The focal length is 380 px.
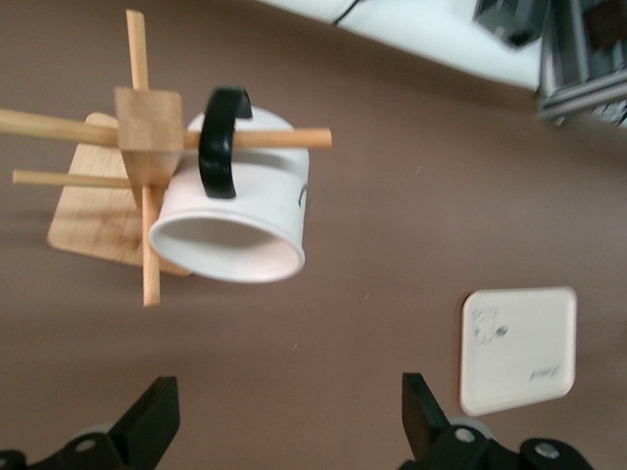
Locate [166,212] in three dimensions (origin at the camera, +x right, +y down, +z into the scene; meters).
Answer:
(-0.084, -0.015, 0.211)

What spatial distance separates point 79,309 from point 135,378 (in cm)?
10.5

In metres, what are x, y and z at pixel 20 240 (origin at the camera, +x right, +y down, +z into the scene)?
(-0.323, 0.001, 0.410)

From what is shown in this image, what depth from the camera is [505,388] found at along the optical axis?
712mm

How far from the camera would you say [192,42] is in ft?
1.583

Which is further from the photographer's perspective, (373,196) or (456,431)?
(373,196)

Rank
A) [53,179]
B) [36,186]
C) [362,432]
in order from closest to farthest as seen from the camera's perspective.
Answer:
[53,179] → [36,186] → [362,432]

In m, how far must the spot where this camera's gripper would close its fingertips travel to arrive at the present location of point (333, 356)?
0.418

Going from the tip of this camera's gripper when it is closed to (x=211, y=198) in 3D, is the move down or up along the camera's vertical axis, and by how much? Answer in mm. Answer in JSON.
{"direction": "up", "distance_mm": 84}

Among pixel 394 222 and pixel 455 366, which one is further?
pixel 455 366

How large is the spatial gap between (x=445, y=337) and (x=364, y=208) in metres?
0.271

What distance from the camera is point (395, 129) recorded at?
0.609 meters

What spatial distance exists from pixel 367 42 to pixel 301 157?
0.435 m

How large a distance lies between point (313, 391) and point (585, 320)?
0.645 m

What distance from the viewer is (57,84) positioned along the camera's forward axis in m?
0.424

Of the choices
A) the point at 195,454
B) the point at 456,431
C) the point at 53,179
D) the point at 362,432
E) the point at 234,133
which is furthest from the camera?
the point at 362,432

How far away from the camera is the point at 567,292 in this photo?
2.577 ft

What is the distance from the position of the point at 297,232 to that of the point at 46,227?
1.127 ft

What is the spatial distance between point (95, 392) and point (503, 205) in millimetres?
709

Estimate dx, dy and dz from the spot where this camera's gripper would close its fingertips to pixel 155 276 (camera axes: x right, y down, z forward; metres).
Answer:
(-0.093, -0.038, 0.079)

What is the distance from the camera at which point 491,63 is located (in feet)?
2.299

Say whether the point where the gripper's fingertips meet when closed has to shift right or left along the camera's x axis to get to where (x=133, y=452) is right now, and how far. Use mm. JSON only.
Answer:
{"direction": "left", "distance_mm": 45}

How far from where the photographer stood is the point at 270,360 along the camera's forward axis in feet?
1.725

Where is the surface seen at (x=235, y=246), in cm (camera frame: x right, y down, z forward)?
(-5.8, 0.5, 27.3)

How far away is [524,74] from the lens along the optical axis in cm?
73.7

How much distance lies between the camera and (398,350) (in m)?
0.613

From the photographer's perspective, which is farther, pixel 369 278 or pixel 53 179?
pixel 369 278
